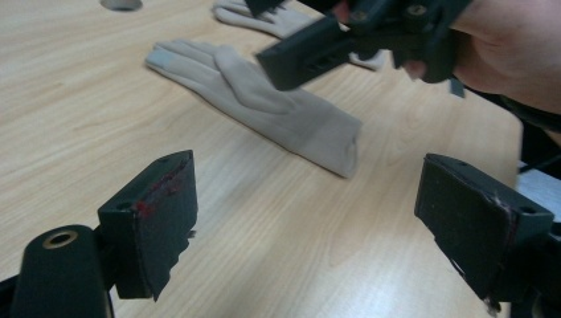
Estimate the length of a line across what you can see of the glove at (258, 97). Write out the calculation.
Actual size ≈ 23.9 cm
Edges: (159, 42), (357, 153)
Size in pixels = √((357 − 159)² + (153 − 42)²) = 227 px
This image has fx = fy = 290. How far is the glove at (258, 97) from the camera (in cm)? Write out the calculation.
Distance = focal length × actual size ÷ size in pixels = 290 × 23.9 ÷ 227 = 30.5 cm
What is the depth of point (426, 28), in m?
0.110
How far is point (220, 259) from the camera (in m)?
0.192
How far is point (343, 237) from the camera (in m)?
0.223
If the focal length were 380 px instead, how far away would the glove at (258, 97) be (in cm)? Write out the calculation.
Distance = focal length × actual size ÷ size in pixels = 380 × 23.9 ÷ 227 = 40.0 cm
